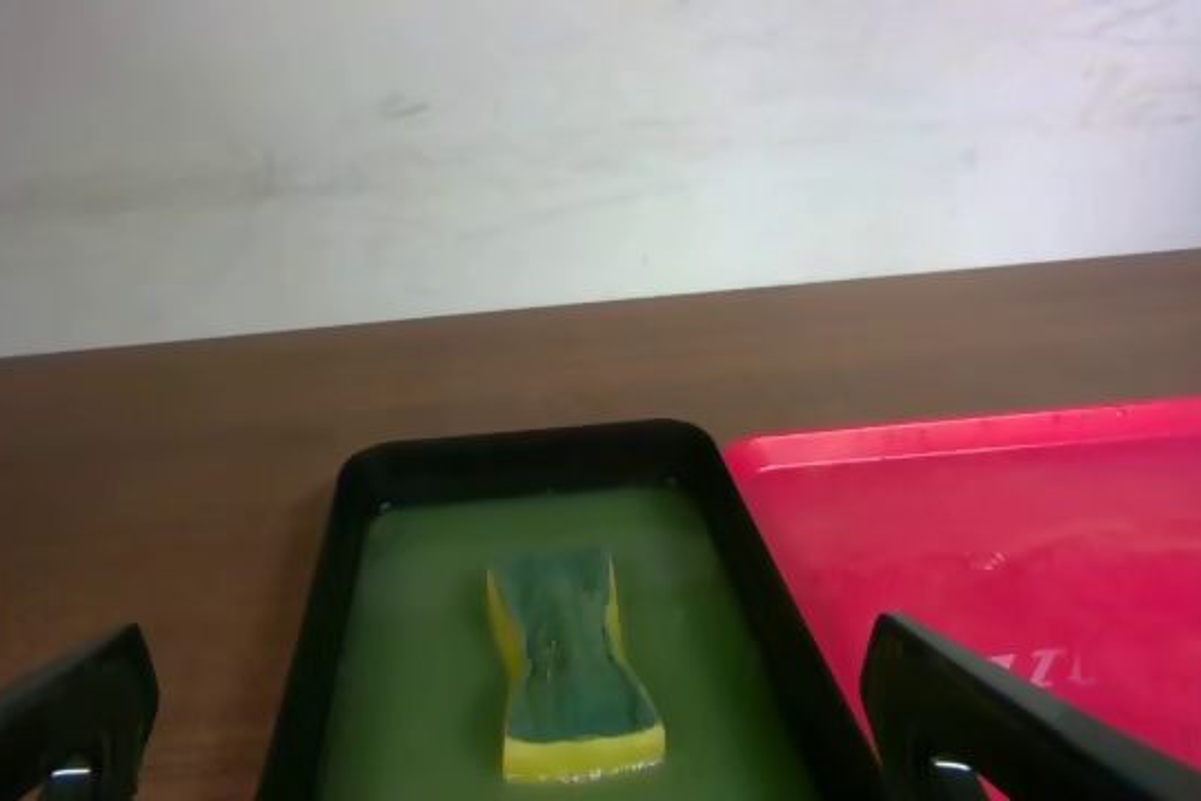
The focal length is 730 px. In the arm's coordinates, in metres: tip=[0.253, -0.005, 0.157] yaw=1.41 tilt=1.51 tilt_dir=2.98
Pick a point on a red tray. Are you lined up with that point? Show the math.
Red tray: pixel (1024, 526)
Going straight down, the gripper lands: below the picture
Gap right in the picture ≈ 0.233 m
Gap up in the picture ≈ 0.200 m
Picture right, in the arm's axes = (cos(yaw), sin(yaw)) = (cos(1.41), sin(1.41)) = (0.160, 0.987)
Picture up, in the arm's axes = (-sin(yaw), cos(yaw)) = (-0.987, 0.160)
Move = gap right × picture right + gap up × picture up = 0.233 × (0.160, 0.987) + 0.200 × (-0.987, 0.160) = (-0.160, 0.262) m
Target = tip + move = (0.253, -0.005) + (-0.160, 0.262) = (0.093, 0.257) m
Length of the move = √((-0.160)² + 0.262²) = 0.307 m
Lined up (within 0.02 m)? 0.307 ≥ 0.02, so no
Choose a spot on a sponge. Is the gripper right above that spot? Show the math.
Sponge: pixel (583, 735)
Going straight down, the gripper lands: below the picture
Gap right in the picture ≈ 0.014 m
Gap up in the picture ≈ 0.084 m
Picture right, in the arm's axes = (cos(yaw), sin(yaw)) = (cos(1.41), sin(1.41)) = (0.160, 0.987)
Picture up, in the arm's axes = (-sin(yaw), cos(yaw)) = (-0.987, 0.160)
Move = gap right × picture right + gap up × picture up = 0.014 × (0.160, 0.987) + 0.084 × (-0.987, 0.160) = (-0.081, 0.027) m
Target = tip + move = (0.253, -0.005) + (-0.081, 0.027) = (0.172, 0.022) m
Length of the move = √((-0.081)² + 0.027²) = 0.085 m
Lined up (within 0.02 m)? 0.085 ≥ 0.02, so no
